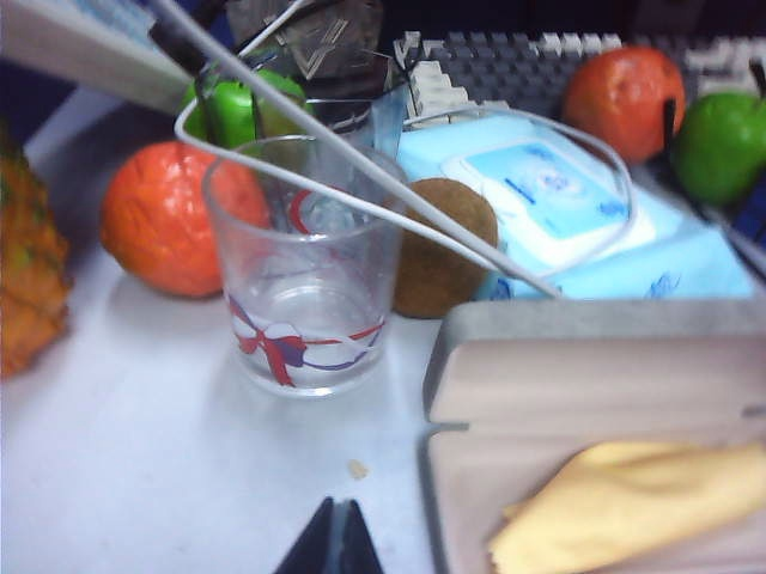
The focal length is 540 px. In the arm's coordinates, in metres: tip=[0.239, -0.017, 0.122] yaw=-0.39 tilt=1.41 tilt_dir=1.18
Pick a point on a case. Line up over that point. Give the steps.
Case: at (575, 348)
Spot straight below the gripper: below the picture
Gap right in the picture ≈ 0.069 m
Gap up in the picture ≈ 0.078 m
Picture right, in the arm's axes = (cos(yaw), sin(yaw)) = (cos(-0.39), sin(-0.39)) = (0.925, -0.380)
Picture up, in the arm's axes = (-sin(yaw), cos(yaw)) = (0.380, 0.925)
Move = gap right × picture right + gap up × picture up = 0.069 × (0.925, -0.380) + 0.078 × (0.380, 0.925) = (0.093, 0.046) m
Target = tip + move = (0.239, -0.017) + (0.093, 0.046) = (0.332, 0.029) m
Length of the move = √(0.093² + 0.046²) = 0.104 m
Already lined up (within 0.02 m)? 0.104 ≥ 0.02, so no
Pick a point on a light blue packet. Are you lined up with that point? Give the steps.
Light blue packet: at (563, 215)
Spot straight below the gripper: below the picture
Gap right in the picture ≈ 0.102 m
Gap up in the picture ≈ 0.207 m
Picture right, in the arm's axes = (cos(yaw), sin(yaw)) = (cos(-0.39), sin(-0.39)) = (0.925, -0.380)
Picture up, in the arm's axes = (-sin(yaw), cos(yaw)) = (0.380, 0.925)
Move = gap right × picture right + gap up × picture up = 0.102 × (0.925, -0.380) + 0.207 × (0.380, 0.925) = (0.173, 0.153) m
Target = tip + move = (0.239, -0.017) + (0.173, 0.153) = (0.412, 0.136) m
Length of the move = √(0.173² + 0.153²) = 0.231 m
Lined up (within 0.02 m)? 0.231 ≥ 0.02, so no
